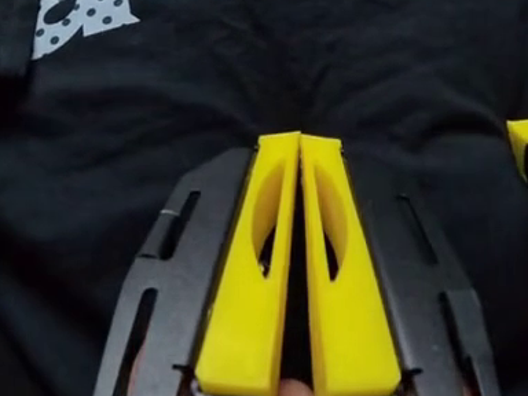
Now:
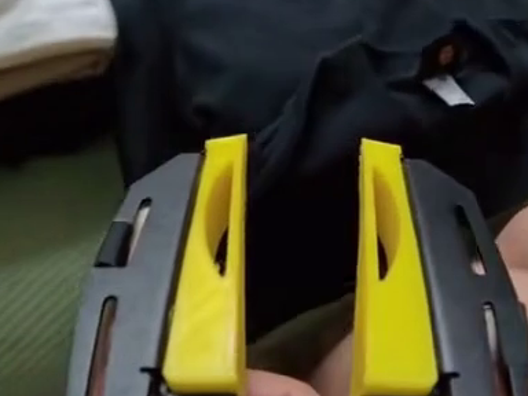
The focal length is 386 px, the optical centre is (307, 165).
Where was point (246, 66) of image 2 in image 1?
[103, 178]
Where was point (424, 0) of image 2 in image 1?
out of view
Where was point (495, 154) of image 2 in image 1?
out of view
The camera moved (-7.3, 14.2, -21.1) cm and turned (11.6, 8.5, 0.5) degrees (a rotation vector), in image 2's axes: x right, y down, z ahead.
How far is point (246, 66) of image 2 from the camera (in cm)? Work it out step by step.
Same point in image 1: (103, 178)
Lens distortion: too large to triangulate
Depth by eye ≈ 37.5 cm
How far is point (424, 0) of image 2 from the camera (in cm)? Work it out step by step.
Same point in image 1: out of view, so can't triangulate
Depth by eye ≈ 50.5 cm
